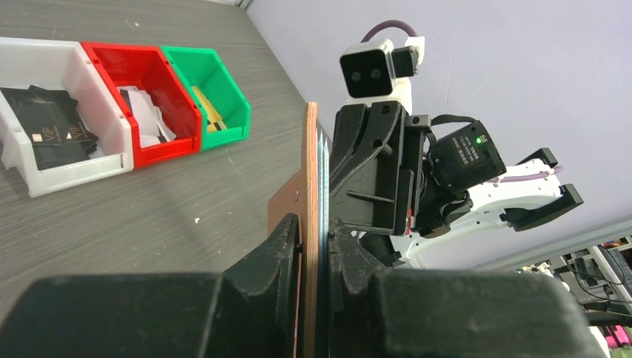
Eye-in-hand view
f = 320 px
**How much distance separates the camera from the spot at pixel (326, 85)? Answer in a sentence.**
The spot at pixel (326, 85) lies at roughly 920 mm from the camera.

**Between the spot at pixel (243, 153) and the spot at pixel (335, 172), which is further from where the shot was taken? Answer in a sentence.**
Of the spot at pixel (335, 172) and the spot at pixel (243, 153), the one farther from the camera is the spot at pixel (243, 153).

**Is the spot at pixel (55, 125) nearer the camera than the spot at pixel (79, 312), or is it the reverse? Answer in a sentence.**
Of the spot at pixel (55, 125) and the spot at pixel (79, 312), the lower depth value goes to the spot at pixel (79, 312).

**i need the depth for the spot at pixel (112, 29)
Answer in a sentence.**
The camera depth at the spot at pixel (112, 29) is 584 mm.

